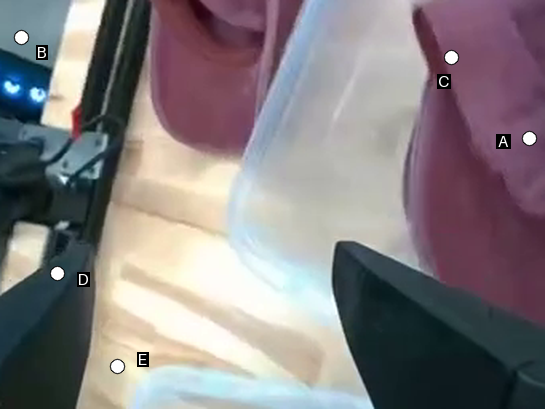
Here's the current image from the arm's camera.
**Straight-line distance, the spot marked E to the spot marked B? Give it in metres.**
2.525

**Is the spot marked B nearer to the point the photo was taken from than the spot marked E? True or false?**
false

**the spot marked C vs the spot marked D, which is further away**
spot marked C

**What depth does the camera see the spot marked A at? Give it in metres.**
0.255

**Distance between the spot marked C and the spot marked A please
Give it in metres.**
0.050

